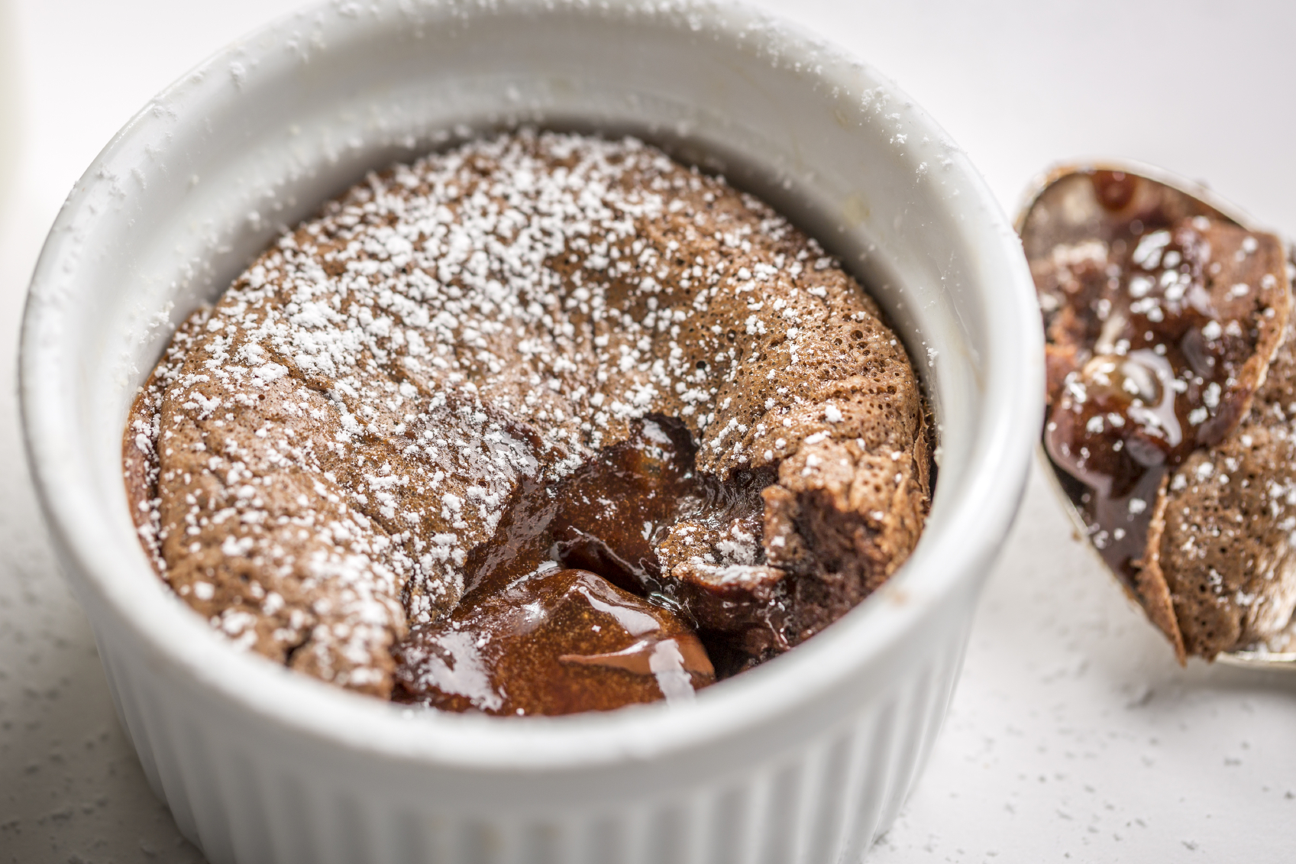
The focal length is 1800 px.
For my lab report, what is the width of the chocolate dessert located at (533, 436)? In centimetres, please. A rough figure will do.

The physical width of the chocolate dessert located at (533, 436) comes out to 7cm.

